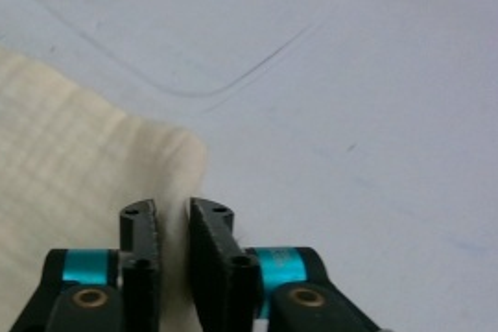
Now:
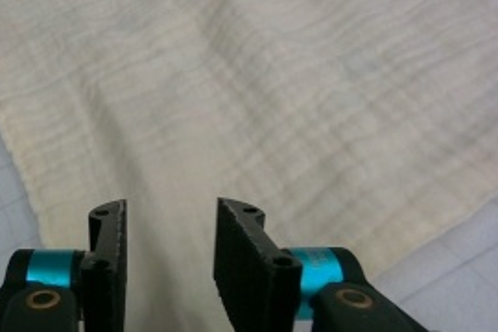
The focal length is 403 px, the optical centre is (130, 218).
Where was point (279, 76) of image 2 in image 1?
[12, 243]
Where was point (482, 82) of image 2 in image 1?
hidden
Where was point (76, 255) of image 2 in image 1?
on the gripper
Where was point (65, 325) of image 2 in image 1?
on the gripper
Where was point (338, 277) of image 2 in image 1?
on the gripper
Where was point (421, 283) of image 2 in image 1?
out of view
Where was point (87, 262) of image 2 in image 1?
on the gripper
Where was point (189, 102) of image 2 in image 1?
out of view
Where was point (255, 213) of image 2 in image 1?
on the gripper
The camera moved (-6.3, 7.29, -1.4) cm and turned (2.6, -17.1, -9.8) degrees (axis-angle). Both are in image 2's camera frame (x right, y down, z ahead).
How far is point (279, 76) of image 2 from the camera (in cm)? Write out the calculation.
Match in image 1: (12, 243)
Lens distortion: small
Corrected for the turn = (12, 243) rotated by (-2.6, 17.1, 9.8) degrees = (131, 250)
Parallax in y = 250 - 76 = 174 px
Pixels from centre = 250 - 218 = 32 px
Depth = (focal length * move down - pixels from centre * move ahead) / parallax = (403 * 7.29 - 32 * (-1.4)) / 174 = (2937.87 - (-44.8)) / 174 = 2982.67 / 174 = 17.1 cm
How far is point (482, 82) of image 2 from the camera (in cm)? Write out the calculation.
Match in image 1: hidden, so can't triangulate
Depth by eye ≈ 15.2 cm
